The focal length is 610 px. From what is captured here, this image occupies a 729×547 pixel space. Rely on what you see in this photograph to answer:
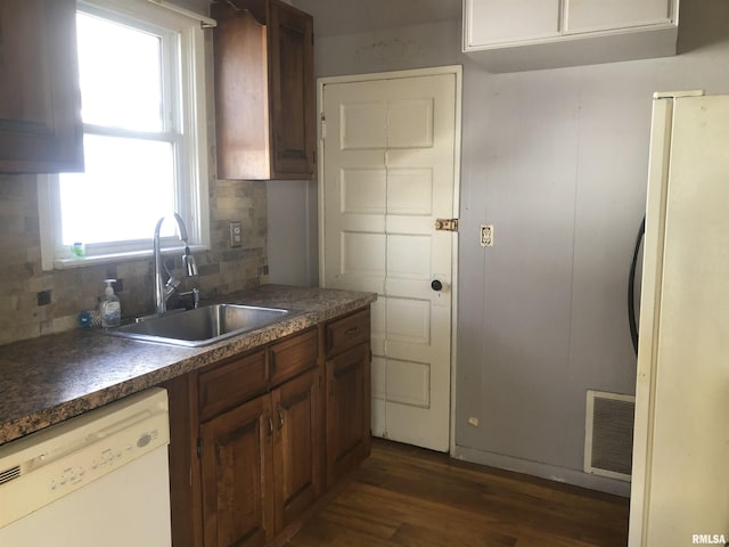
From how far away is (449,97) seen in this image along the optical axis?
126 inches

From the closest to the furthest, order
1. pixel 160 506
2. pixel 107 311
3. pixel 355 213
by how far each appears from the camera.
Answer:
pixel 160 506 < pixel 107 311 < pixel 355 213

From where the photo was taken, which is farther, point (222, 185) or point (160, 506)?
point (222, 185)

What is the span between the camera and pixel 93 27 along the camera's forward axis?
239cm

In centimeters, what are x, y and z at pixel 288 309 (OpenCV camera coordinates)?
(-33, 15, 264)

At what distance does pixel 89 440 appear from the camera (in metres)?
1.55

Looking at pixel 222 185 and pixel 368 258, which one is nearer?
pixel 222 185

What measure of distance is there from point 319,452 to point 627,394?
1.48 meters

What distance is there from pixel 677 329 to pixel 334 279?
2.07 m

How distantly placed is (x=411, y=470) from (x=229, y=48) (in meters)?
2.29

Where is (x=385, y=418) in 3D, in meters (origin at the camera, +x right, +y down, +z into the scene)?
(0.12, 0.85, 3.59)

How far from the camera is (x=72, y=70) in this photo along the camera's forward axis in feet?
6.06

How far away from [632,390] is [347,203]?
179 centimetres

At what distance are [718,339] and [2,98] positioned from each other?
7.28ft

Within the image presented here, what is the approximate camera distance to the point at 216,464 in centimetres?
206

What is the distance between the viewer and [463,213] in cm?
323

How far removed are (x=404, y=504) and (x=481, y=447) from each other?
0.63 meters

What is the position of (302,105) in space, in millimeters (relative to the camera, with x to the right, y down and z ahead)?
(-308, -833, 3049)

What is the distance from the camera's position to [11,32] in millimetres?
1665

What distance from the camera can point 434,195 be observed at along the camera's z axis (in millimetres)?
3297

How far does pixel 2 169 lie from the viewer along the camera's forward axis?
1.68 meters

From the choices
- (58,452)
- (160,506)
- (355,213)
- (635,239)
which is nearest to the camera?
(58,452)

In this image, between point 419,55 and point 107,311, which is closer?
point 107,311
